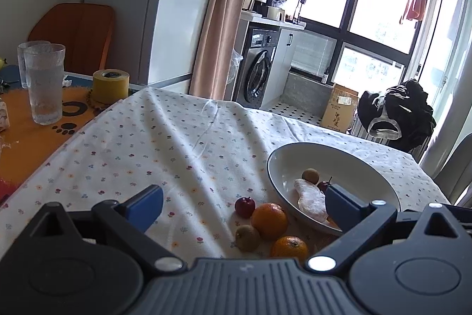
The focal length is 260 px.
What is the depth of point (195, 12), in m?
1.10
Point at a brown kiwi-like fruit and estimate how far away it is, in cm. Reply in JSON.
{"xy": [309, 175], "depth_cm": 36.7}
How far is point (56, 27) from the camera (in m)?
0.88
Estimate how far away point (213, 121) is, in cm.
50.8
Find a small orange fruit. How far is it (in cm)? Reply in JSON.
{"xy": [268, 218], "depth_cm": 26.1}
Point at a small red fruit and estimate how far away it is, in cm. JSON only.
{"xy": [245, 205], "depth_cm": 29.4}
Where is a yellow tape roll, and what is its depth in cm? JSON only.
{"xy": [110, 86], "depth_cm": 46.1}
